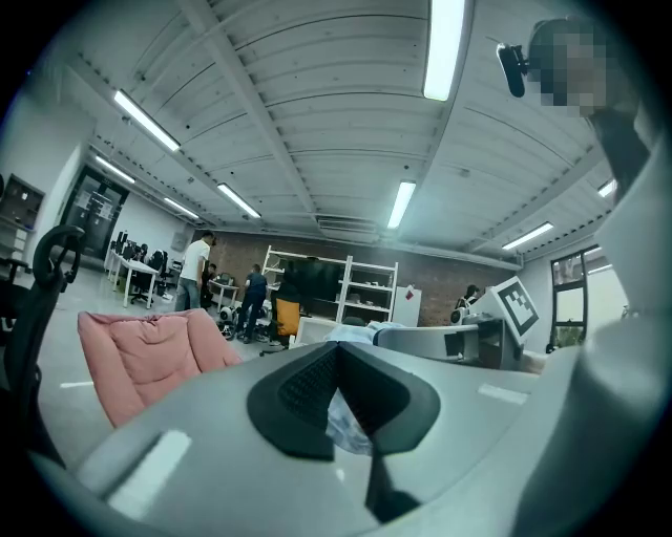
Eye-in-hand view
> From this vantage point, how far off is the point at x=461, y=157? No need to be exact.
144 cm
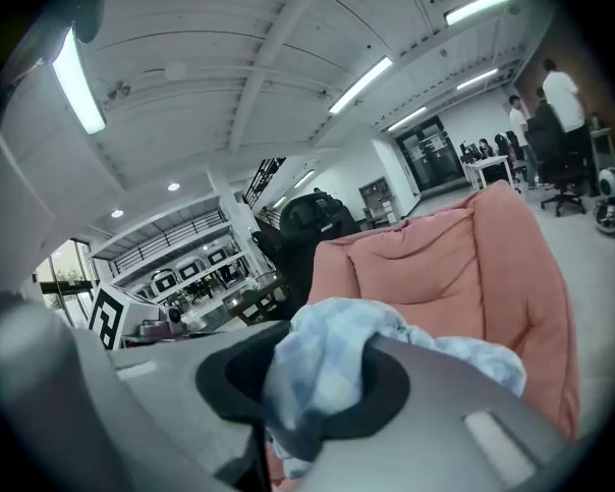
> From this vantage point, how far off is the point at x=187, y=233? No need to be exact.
211 cm
